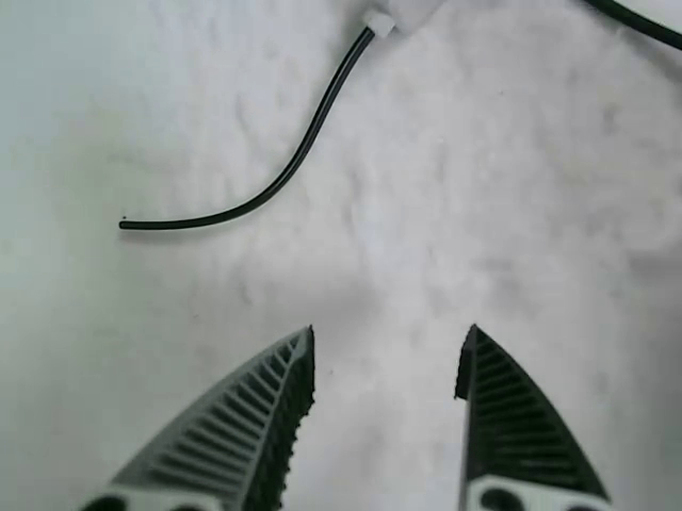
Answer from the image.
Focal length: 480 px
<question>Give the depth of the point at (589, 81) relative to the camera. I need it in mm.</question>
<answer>146</answer>
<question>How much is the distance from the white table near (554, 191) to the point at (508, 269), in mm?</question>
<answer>27</answer>
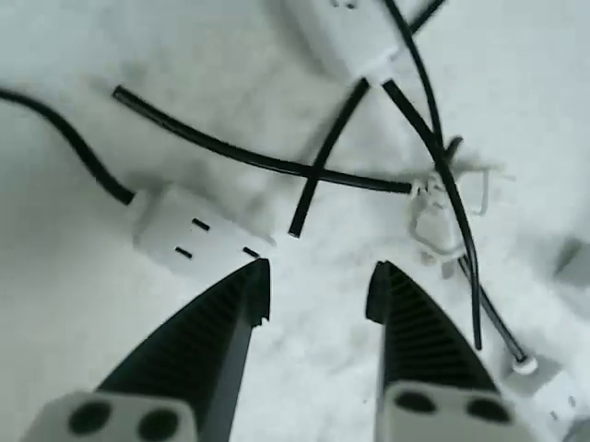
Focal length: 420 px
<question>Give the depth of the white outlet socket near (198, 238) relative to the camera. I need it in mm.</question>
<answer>167</answer>
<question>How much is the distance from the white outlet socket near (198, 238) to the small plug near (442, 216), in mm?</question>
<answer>108</answer>
